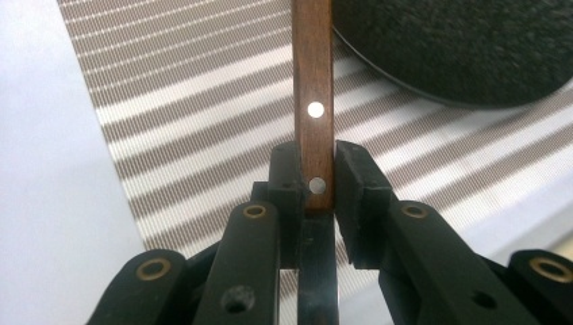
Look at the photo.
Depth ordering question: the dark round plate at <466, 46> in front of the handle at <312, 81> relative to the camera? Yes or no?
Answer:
No
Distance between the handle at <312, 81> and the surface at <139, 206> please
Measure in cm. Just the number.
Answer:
11.5
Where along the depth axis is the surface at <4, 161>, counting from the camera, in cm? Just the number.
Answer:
15.3
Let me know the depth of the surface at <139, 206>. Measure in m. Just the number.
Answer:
0.154
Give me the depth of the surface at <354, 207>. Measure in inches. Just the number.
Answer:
3.1
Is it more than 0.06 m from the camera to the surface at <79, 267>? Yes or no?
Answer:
Yes
